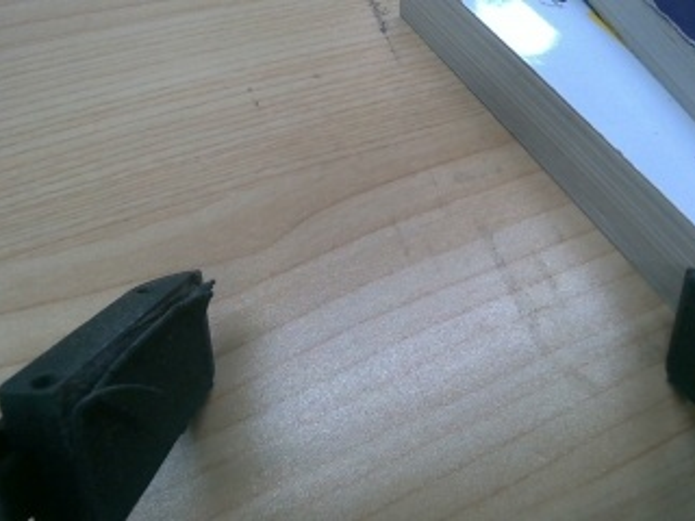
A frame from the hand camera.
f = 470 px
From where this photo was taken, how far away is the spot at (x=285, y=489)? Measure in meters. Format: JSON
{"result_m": 0.090}

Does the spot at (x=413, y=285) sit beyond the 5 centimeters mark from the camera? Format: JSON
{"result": true}

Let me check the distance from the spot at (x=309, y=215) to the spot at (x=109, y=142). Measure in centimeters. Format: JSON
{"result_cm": 6.0}

